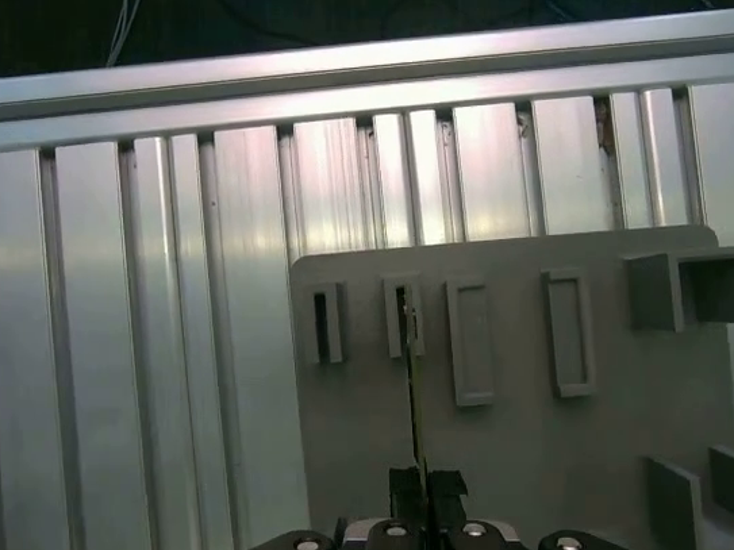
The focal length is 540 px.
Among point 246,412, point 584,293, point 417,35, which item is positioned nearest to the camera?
point 584,293

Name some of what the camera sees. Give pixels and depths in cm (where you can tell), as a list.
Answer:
- grey tray [526, 441]: 24.8 cm
- ram [418, 387]

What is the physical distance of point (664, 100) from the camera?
0.861 feet

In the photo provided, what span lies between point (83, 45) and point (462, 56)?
1148 millimetres

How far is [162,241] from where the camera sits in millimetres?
270

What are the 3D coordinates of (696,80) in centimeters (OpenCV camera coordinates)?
(16.6, -9.8, 26.3)

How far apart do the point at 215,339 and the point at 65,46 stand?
1.16 metres

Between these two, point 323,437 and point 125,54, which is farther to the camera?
point 125,54

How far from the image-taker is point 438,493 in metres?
0.14

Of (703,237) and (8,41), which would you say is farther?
(8,41)

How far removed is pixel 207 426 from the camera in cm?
26.3

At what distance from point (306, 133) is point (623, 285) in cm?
17.1

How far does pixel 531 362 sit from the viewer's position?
0.25 m

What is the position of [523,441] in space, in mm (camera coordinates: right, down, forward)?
(74, 79, 248)

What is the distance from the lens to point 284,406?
261 mm

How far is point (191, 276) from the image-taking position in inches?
10.56

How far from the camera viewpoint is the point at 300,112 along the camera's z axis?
0.885 feet

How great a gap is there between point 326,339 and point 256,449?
2.72 inches
